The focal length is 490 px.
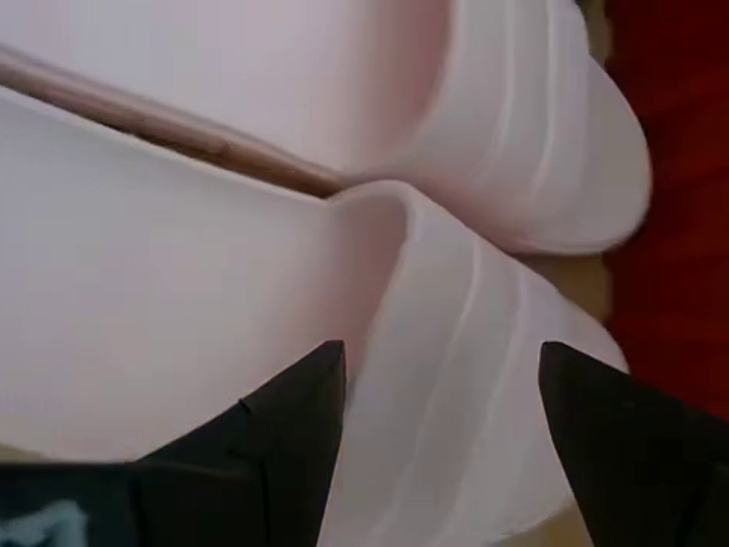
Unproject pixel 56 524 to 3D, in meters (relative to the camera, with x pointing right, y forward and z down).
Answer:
(-0.023, 0.037, 0.019)

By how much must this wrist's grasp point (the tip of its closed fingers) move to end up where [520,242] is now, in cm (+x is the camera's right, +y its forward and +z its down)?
(3.9, 6.5, -3.0)

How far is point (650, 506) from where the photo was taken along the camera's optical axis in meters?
0.064

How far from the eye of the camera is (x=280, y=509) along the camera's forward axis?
0.065 meters

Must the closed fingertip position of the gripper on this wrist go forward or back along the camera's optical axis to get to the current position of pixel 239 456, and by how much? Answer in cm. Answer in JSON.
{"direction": "back", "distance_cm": 4.9}

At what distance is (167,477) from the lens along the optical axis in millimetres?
40

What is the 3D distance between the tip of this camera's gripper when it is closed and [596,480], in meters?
0.040

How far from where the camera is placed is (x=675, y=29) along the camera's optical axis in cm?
19.1

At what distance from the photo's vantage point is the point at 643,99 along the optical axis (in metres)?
0.201

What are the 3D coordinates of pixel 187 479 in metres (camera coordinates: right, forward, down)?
(-0.015, 0.043, 0.018)

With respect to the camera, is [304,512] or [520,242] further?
[520,242]

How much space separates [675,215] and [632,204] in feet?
0.055

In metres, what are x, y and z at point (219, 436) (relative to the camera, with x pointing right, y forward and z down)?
(-0.019, 0.064, 0.021)

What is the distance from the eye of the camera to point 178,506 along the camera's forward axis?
4.2 centimetres

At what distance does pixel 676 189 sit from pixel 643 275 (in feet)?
0.121

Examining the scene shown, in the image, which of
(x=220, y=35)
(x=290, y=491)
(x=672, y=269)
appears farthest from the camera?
(x=672, y=269)

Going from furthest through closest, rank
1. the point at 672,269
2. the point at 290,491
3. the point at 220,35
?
the point at 672,269 → the point at 220,35 → the point at 290,491

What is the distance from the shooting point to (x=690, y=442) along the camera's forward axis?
0.059 meters

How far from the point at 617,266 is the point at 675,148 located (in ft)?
0.173

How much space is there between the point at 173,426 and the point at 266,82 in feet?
0.316

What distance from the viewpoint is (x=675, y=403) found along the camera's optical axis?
0.231 feet

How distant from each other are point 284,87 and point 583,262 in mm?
143

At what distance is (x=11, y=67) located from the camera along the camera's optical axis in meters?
0.118

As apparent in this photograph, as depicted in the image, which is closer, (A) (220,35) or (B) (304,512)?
(B) (304,512)

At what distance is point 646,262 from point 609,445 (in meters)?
0.148

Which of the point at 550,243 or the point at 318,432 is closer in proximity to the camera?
the point at 318,432

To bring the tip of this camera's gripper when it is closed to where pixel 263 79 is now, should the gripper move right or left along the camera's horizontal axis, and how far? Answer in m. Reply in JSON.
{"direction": "left", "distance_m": 0.046}
